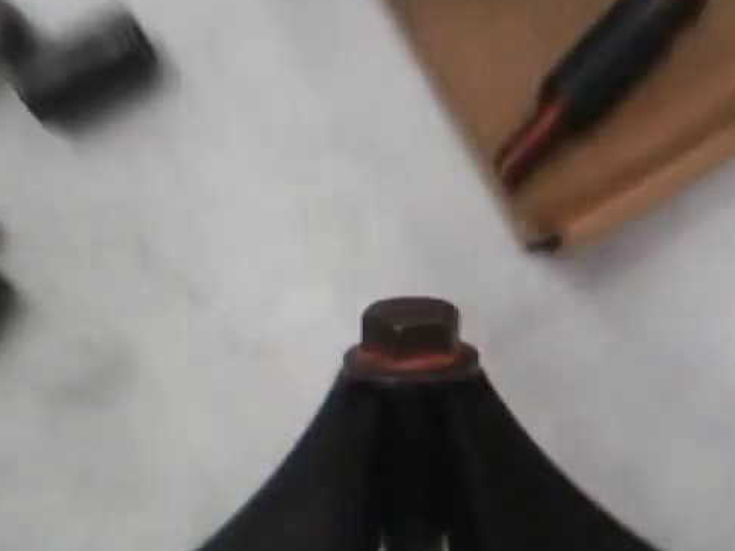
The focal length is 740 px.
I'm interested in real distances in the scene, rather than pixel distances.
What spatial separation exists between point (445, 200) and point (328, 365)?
5.7 cm

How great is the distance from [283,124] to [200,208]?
1.31 inches

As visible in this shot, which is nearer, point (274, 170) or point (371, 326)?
point (371, 326)

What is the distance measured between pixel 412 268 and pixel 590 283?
0.170 feet

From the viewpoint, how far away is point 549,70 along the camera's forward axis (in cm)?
20.5

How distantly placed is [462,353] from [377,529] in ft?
0.093

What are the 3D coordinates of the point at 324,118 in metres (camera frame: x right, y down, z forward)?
(-0.012, -0.045, 0.210)

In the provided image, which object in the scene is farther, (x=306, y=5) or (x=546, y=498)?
(x=306, y=5)

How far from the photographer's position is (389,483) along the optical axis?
11.3 centimetres

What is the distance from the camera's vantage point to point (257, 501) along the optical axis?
0.271ft

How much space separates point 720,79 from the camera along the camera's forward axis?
205 mm

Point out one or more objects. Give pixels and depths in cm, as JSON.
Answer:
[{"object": "hex-head bolt", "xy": [409, 336], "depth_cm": 11.0}]

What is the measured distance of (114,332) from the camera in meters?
0.215

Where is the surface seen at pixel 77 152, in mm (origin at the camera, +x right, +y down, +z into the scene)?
(-81, -35, 212)

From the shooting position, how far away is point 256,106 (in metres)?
0.210

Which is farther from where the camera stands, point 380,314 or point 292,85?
point 292,85

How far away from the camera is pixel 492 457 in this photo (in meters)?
0.087

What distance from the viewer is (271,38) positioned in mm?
208
